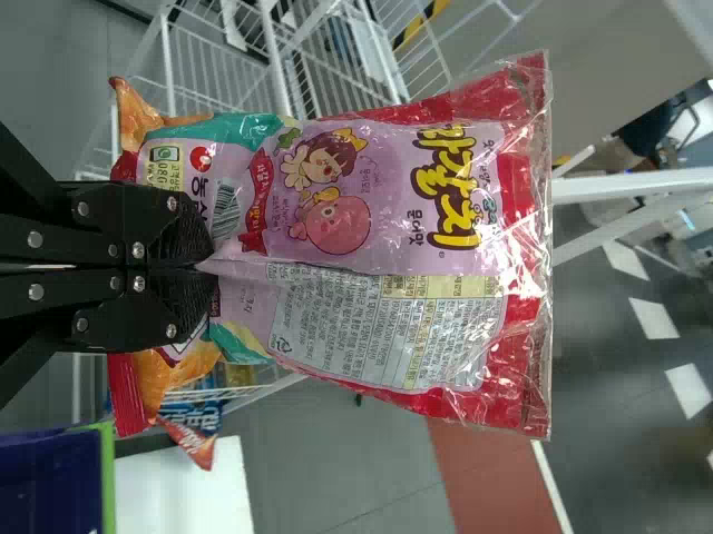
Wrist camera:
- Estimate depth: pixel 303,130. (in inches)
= 7.8
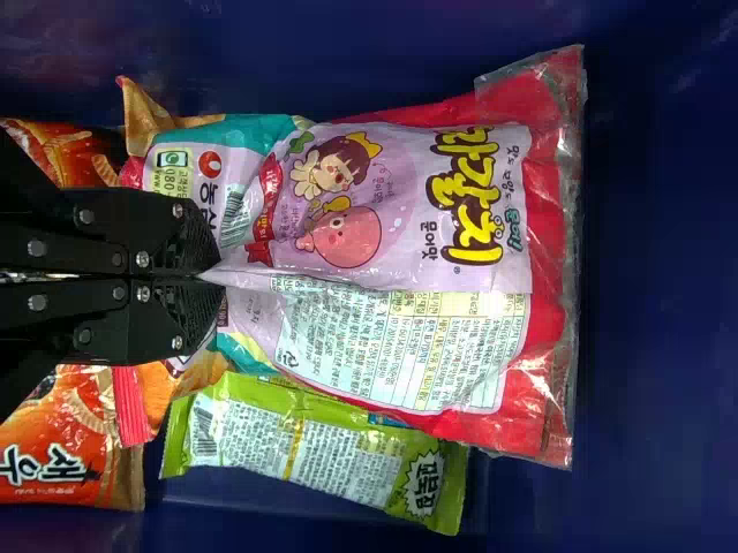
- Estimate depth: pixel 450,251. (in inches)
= 5.9
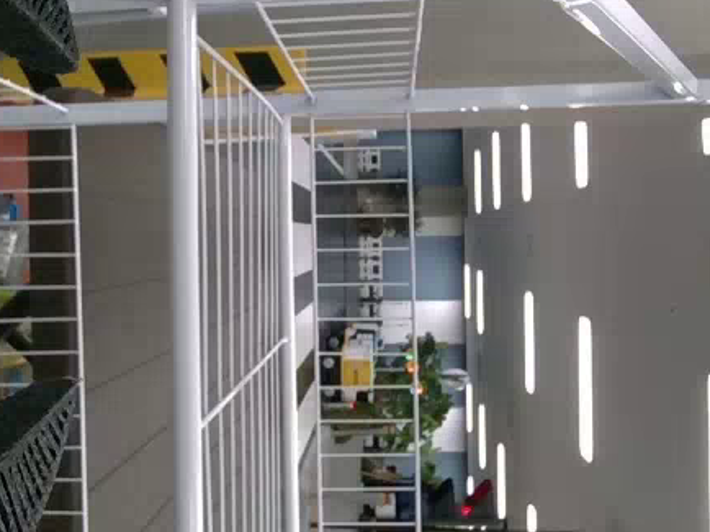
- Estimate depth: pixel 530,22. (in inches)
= 56.6
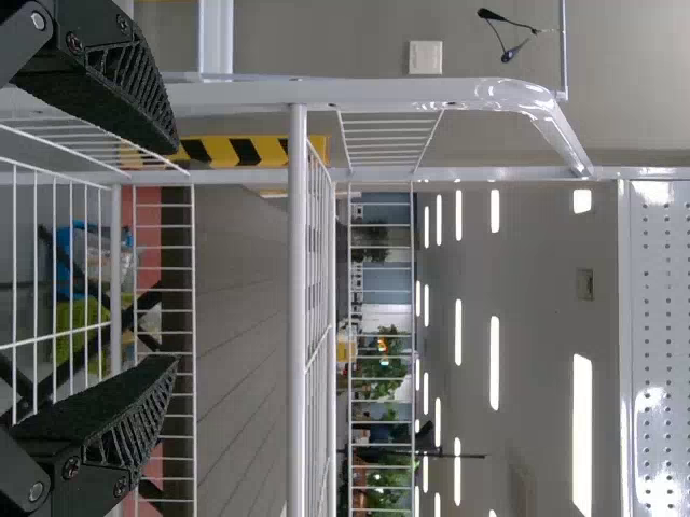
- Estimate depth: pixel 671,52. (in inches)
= 56.2
